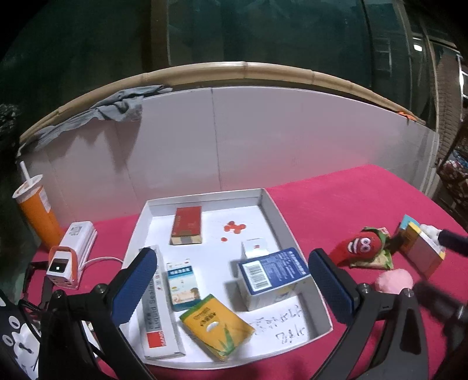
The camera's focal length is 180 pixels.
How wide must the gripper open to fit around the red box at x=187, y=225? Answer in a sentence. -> The true width of the red box at x=187, y=225 is 53 mm.
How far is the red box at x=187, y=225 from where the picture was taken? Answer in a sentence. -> The red box at x=187, y=225 is at a depth of 311 mm.
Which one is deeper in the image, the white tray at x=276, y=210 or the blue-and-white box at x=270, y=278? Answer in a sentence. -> Comparing how far the blue-and-white box at x=270, y=278 and the white tray at x=276, y=210 are from the camera, the farther is the white tray.
